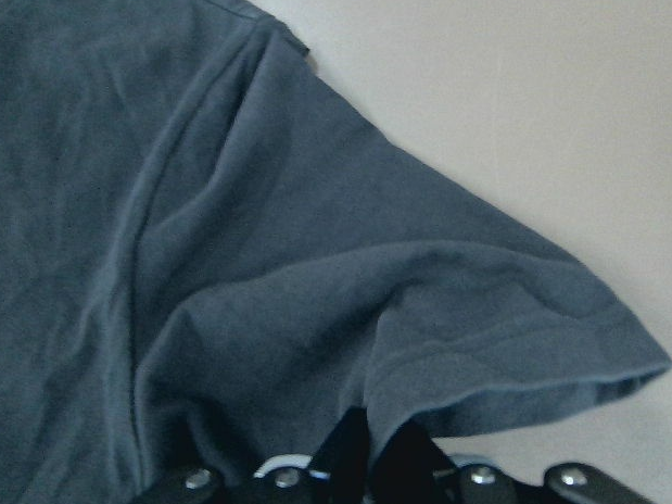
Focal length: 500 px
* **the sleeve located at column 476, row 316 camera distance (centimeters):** 16.8
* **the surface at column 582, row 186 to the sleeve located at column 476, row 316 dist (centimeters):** 6.9
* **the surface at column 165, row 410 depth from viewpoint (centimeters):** 17.0
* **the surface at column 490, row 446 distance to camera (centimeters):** 17.3
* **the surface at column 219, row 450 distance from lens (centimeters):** 16.9
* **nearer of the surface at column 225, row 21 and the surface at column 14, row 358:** surface at column 14, row 358
